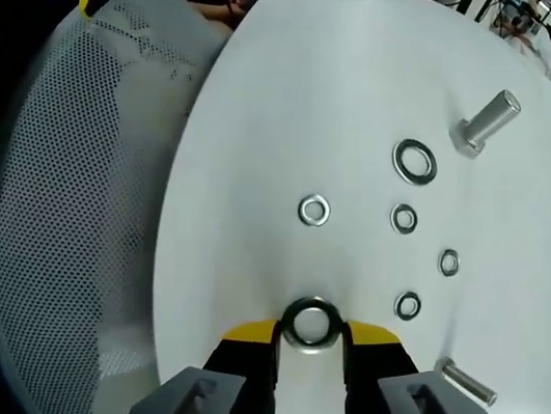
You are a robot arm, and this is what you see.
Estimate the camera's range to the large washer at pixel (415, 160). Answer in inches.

5 inches or so.

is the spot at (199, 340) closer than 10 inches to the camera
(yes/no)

Yes.

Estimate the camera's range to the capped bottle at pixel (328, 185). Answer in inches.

I don't see a capped bottle.

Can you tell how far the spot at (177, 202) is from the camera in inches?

About 6 inches.

